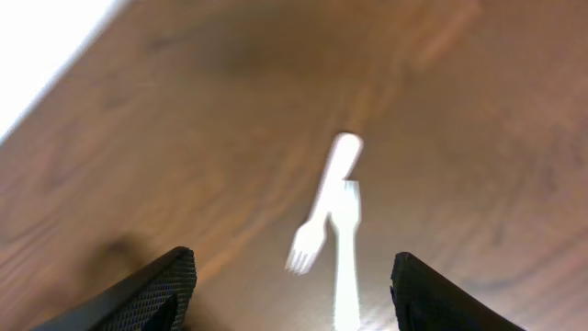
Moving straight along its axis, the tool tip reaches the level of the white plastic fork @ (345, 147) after 23.6 centimetres.
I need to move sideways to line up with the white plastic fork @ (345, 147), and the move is 5.9 centimetres to the right.
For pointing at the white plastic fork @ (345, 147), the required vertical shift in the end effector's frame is down.
